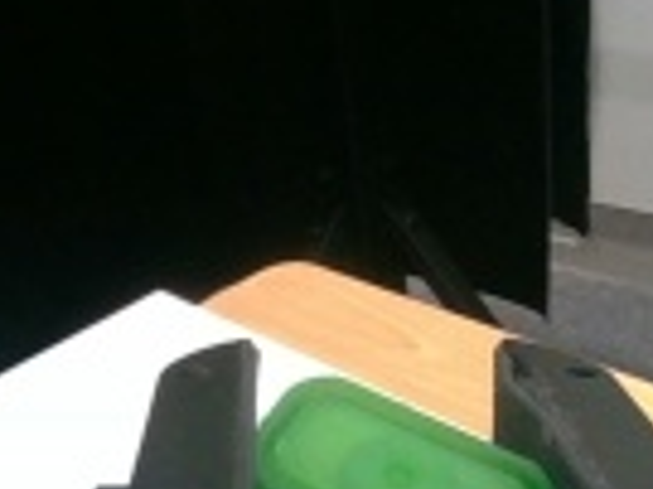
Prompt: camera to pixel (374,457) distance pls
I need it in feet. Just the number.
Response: 0.3

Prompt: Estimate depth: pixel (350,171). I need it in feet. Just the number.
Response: 5.1

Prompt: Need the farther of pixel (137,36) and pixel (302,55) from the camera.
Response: pixel (302,55)

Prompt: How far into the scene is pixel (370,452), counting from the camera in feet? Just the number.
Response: 0.3

